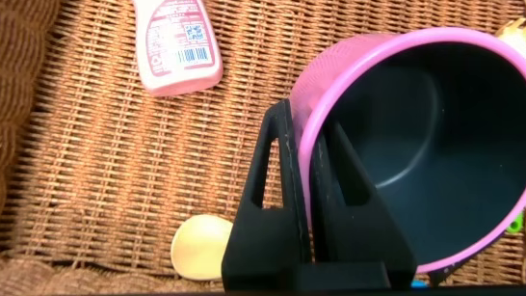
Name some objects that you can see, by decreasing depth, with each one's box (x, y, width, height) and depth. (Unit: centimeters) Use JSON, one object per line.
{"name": "green plastic object", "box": [507, 213, 16, 20], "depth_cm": 25.1}
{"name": "yellow spoon", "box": [171, 215, 61, 66], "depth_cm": 19.7}

